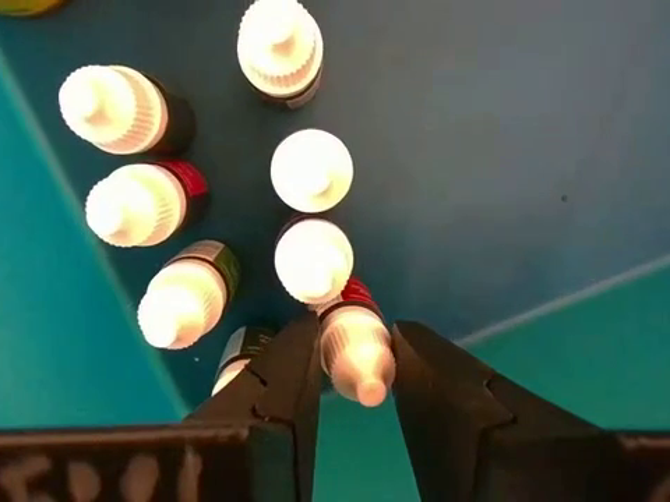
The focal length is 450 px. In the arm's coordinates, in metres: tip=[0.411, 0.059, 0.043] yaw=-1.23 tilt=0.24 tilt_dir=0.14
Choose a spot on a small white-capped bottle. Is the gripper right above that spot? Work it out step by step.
Small white-capped bottle: at (193, 286)
Spot straight below the gripper: (361, 334)
Error right in the picture ≈ -0.037 m
Error up in the picture ≈ 0.014 m
Picture right, in the arm's axes = (cos(yaw), sin(yaw)) = (cos(-1.23), sin(-1.23)) = (0.334, -0.942)
Picture up, in the arm's axes = (-sin(yaw), cos(yaw)) = (0.942, 0.334)
Move = error right × picture right + error up × picture up = -0.037 × (0.334, -0.942) + 0.014 × (0.942, 0.334) = (0.001, 0.040) m
Goal = tip + move = (0.411, 0.059) + (0.001, 0.040) = (0.412, 0.099) m
Length of the move = √(0.001² + 0.040²) = 0.040 m
Lined up (within 0.02 m)? 0.040 ≥ 0.02, so no
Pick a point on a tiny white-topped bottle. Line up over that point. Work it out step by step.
Tiny white-topped bottle: at (313, 250)
Spot straight below the gripper: (361, 334)
Error right in the picture ≈ -0.012 m
Error up in the picture ≈ 0.022 m
Picture right, in the arm's axes = (cos(yaw), sin(yaw)) = (cos(-1.23), sin(-1.23)) = (0.334, -0.942)
Picture up, in the arm's axes = (-sin(yaw), cos(yaw)) = (0.942, 0.334)
Move = error right × picture right + error up × picture up = -0.012 × (0.334, -0.942) + 0.022 × (0.942, 0.334) = (0.017, 0.019) m
Goal = tip + move = (0.411, 0.059) + (0.017, 0.019) = (0.428, 0.078) m
Length of the move = √(0.017² + 0.019²) = 0.025 m
Already lined up (within 0.02 m)? 0.025 ≥ 0.02, so no
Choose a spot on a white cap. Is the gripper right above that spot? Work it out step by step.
White cap: at (112, 102)
Spot straight below the gripper: (361, 334)
Error right in the picture ≈ -0.049 m
Error up in the picture ≈ 0.050 m
Picture right, in the arm's axes = (cos(yaw), sin(yaw)) = (cos(-1.23), sin(-1.23)) = (0.334, -0.942)
Picture up, in the arm's axes = (-sin(yaw), cos(yaw)) = (0.942, 0.334)
Move = error right × picture right + error up × picture up = -0.049 × (0.334, -0.942) + 0.050 × (0.942, 0.334) = (0.031, 0.063) m
Goal = tip + move = (0.411, 0.059) + (0.031, 0.063) = (0.442, 0.122) m
Length of the move = √(0.031² + 0.063²) = 0.070 m
Lined up (within 0.02 m)? 0.070 ≥ 0.02, so no
